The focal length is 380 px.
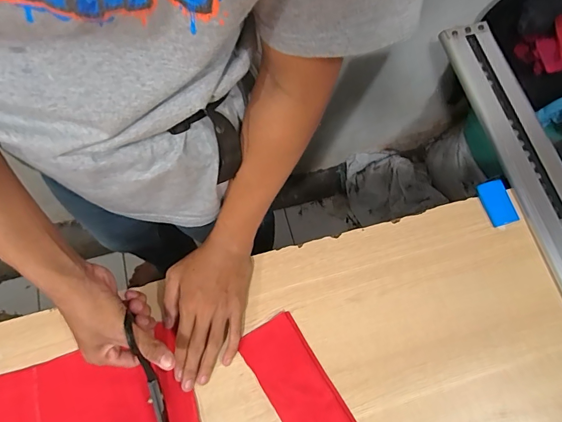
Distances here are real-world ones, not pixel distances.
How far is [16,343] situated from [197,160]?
0.37 meters

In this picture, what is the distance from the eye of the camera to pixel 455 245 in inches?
21.27

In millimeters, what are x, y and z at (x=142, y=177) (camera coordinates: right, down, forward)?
(-138, -33, 397)

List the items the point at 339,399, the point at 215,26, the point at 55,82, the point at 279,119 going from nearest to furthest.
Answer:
the point at 215,26 → the point at 55,82 → the point at 279,119 → the point at 339,399

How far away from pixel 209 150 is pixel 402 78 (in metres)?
0.85

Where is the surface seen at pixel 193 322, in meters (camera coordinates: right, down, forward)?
(-0.110, 0.142, 0.486)

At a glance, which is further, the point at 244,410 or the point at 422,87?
the point at 422,87

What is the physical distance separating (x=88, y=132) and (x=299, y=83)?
0.589 feet

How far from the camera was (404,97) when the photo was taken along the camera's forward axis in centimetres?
113.7

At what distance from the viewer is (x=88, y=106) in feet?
1.00

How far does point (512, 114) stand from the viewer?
1.953ft

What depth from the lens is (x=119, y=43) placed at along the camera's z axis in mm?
283

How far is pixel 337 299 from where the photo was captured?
52.6cm

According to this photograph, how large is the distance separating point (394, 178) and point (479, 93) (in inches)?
28.15

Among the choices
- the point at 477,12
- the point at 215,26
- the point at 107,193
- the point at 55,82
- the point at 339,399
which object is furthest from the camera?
the point at 477,12

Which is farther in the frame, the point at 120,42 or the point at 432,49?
the point at 432,49

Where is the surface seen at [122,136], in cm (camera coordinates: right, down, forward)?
(-13.1, -6.2, 33.0)

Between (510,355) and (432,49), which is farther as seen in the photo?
(432,49)

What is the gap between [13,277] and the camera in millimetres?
1348

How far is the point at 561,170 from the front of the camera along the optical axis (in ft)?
1.81

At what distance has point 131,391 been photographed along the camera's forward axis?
508 millimetres

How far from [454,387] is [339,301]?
18.4cm

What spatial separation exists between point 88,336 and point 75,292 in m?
0.05
